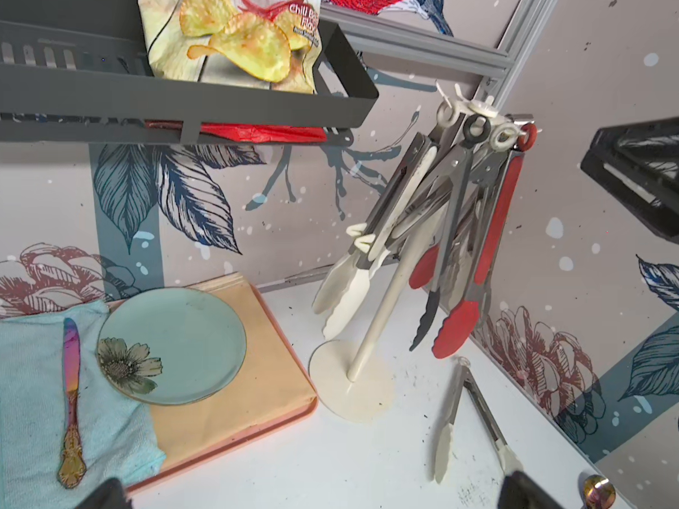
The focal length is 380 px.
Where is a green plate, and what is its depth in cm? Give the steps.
Pixel: (172, 337)
Edge pixels: (97, 346), (245, 346)
Apparent span = 245 − 97 = 148 px
Actual span ≈ 19.6 cm
Distance from the camera = focal length × actual span ÷ apparent span = 380 × 19.6 ÷ 148 = 50.3 cm
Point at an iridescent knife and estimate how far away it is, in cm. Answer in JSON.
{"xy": [71, 472], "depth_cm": 40.2}
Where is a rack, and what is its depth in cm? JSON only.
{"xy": [0, 48], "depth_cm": 29.8}
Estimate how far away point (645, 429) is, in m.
0.61
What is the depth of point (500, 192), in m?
0.36
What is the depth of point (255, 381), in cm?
54.4
